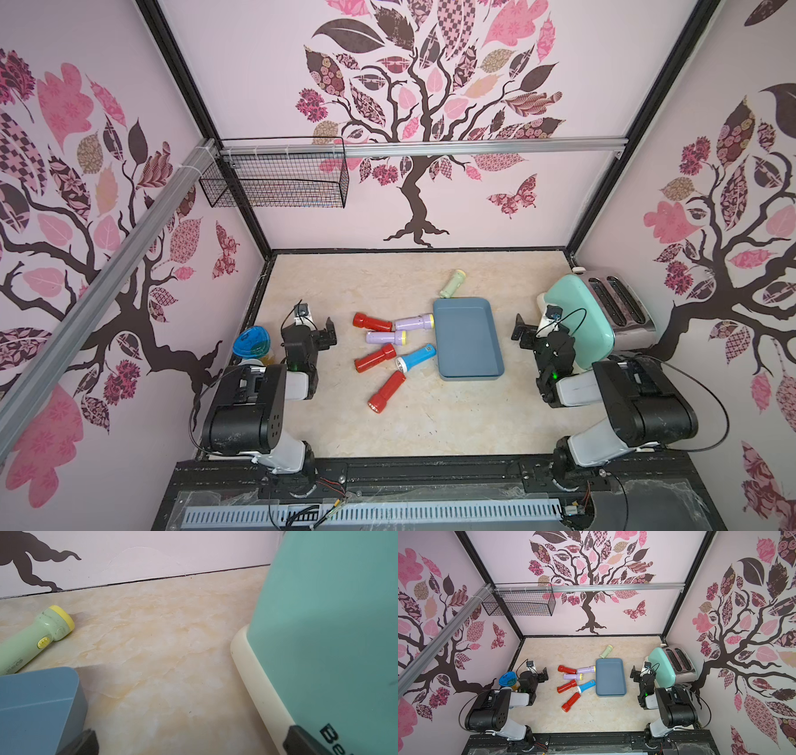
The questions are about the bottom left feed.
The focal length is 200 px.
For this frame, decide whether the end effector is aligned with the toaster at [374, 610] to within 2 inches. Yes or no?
No.
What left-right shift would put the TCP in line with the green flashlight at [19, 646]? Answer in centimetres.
Should be 23.7 centimetres left.
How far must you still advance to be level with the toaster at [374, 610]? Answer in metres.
0.023 metres from the fingertips.
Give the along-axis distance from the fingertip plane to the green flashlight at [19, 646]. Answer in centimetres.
Close to 16.4 centimetres.
